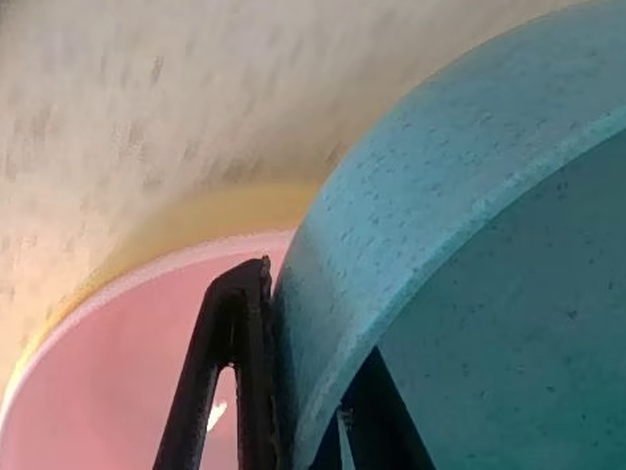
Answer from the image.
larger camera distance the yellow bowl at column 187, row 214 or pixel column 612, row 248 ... The yellow bowl at column 187, row 214.
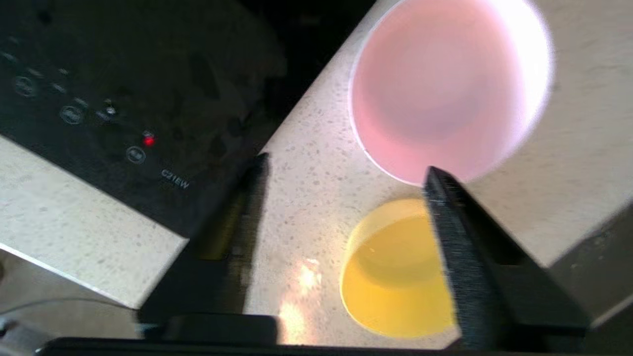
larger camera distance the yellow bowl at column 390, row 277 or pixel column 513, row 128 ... The yellow bowl at column 390, row 277.
